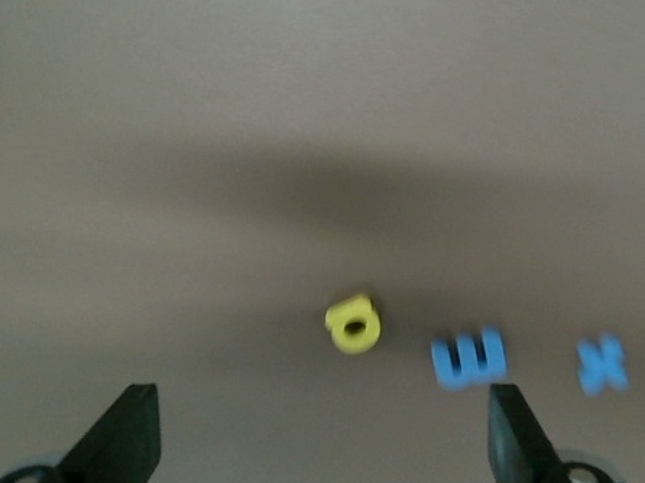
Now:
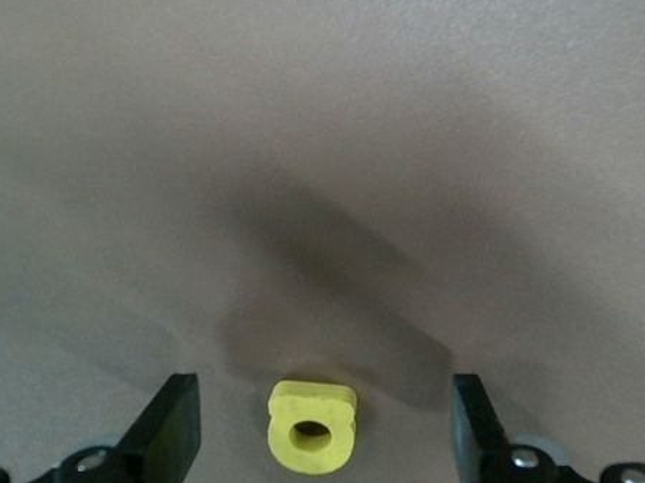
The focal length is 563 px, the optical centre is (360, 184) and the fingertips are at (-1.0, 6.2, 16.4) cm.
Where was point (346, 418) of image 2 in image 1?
[374, 316]
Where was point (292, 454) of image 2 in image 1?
[351, 343]
